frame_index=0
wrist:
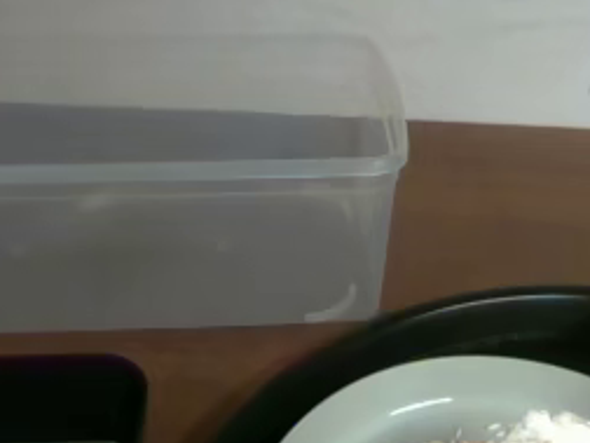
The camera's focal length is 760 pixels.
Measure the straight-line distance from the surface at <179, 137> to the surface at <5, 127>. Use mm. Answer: 112 millimeters.
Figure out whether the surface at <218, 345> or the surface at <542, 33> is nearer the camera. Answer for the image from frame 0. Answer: The surface at <218, 345>.
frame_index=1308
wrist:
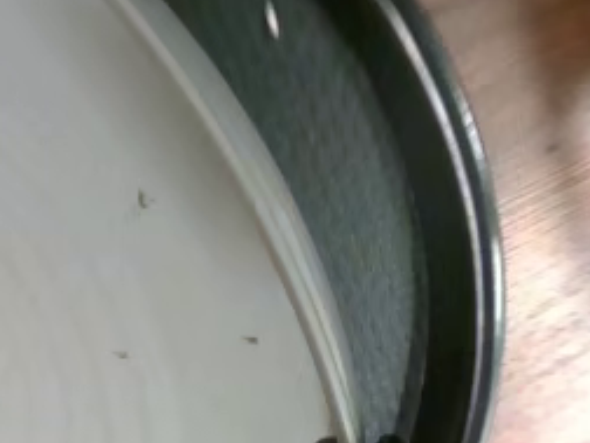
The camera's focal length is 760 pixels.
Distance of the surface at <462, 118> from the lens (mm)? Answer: 202 millimeters.
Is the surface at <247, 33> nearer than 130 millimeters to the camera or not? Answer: Nope.
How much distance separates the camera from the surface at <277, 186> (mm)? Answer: 208 millimeters.
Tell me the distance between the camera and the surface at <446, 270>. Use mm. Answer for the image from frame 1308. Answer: 229 millimeters.
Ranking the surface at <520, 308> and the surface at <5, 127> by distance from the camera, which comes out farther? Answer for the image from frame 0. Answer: The surface at <5, 127>.
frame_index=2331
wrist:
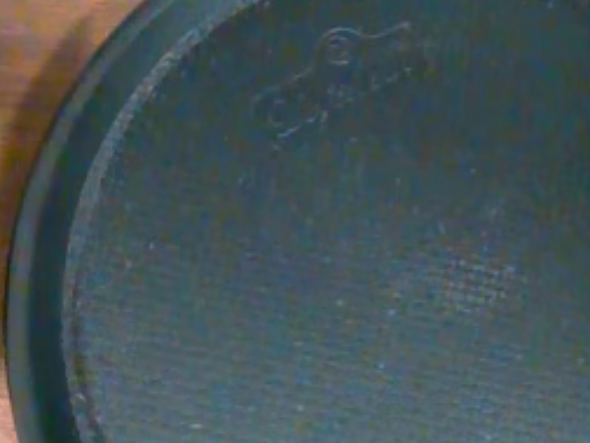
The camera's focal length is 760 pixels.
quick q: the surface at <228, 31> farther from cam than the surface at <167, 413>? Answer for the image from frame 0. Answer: Yep.
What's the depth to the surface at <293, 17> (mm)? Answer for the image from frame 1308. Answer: 194 millimeters.
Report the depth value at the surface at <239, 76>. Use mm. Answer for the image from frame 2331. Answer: 338 millimeters.
